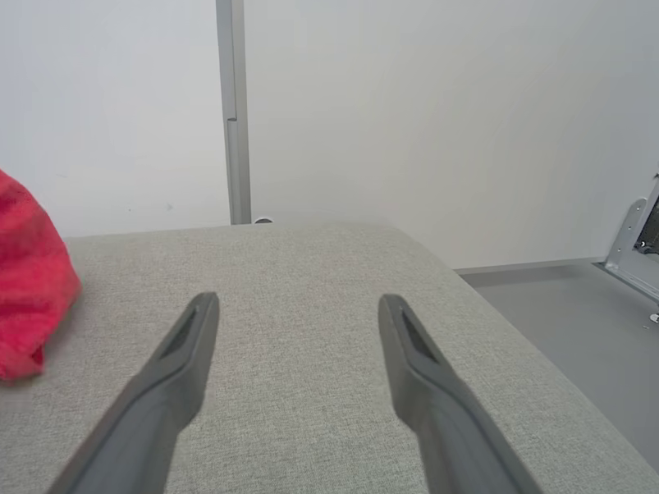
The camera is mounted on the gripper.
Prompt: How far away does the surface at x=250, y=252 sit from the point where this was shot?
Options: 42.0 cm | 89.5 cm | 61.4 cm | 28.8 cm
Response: 42.0 cm

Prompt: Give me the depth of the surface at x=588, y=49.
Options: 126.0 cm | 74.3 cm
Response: 74.3 cm

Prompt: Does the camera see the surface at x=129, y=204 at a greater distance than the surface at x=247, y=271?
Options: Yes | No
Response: Yes

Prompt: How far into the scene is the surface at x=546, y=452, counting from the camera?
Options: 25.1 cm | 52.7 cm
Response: 25.1 cm

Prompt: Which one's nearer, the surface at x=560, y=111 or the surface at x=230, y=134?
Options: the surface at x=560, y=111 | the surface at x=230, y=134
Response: the surface at x=230, y=134

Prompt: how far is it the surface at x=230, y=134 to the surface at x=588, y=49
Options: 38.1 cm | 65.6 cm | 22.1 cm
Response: 65.6 cm

